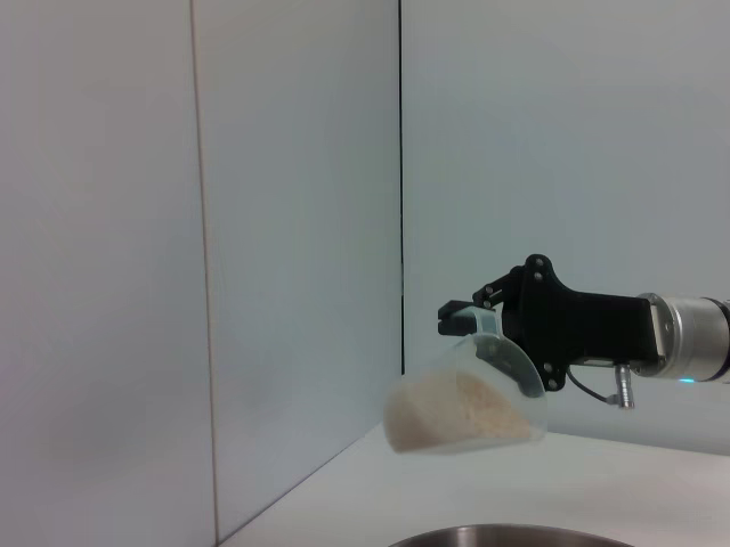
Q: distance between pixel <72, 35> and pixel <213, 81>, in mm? 137 millimetres.
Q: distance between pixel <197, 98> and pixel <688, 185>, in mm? 527 millimetres.
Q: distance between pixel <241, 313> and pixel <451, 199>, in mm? 370 millimetres.
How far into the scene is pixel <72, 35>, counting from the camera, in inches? 17.2 inches.
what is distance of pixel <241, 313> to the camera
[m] 0.612 metres.
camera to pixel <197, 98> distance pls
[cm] 54.4 centimetres.
